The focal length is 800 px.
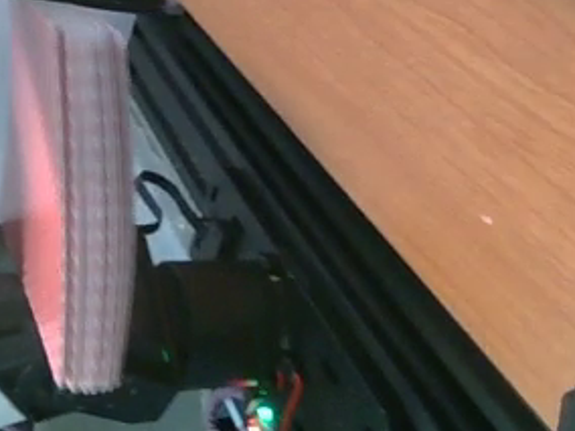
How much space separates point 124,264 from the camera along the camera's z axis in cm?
13.5

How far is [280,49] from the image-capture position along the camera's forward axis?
423 mm

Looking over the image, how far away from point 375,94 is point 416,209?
0.058 metres

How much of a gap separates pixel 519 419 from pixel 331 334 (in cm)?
9.2

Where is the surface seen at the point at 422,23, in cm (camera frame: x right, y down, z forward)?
(5.6, -8.1, 33.0)

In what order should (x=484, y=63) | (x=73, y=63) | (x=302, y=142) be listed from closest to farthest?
1. (x=73, y=63)
2. (x=484, y=63)
3. (x=302, y=142)

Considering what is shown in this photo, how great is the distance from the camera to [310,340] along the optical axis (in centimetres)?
38.1

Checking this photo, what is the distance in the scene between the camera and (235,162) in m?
0.467

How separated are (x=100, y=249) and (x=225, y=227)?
0.318 metres

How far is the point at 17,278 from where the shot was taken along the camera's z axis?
171mm

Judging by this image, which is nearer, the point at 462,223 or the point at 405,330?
the point at 462,223

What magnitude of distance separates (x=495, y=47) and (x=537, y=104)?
30 millimetres

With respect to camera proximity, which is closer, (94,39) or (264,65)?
(94,39)

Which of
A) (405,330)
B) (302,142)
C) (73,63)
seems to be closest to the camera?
(73,63)

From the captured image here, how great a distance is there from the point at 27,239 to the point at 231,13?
33.8 centimetres

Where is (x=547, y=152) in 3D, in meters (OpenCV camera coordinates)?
(0.089, -0.022, 0.278)

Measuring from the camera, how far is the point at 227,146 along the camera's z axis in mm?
476

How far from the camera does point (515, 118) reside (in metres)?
0.289

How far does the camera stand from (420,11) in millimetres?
330

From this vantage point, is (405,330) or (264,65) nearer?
(405,330)

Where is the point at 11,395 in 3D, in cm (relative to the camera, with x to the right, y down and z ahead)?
(-11.5, 7.4, 33.0)

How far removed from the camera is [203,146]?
497 millimetres

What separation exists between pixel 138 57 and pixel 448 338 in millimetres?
368
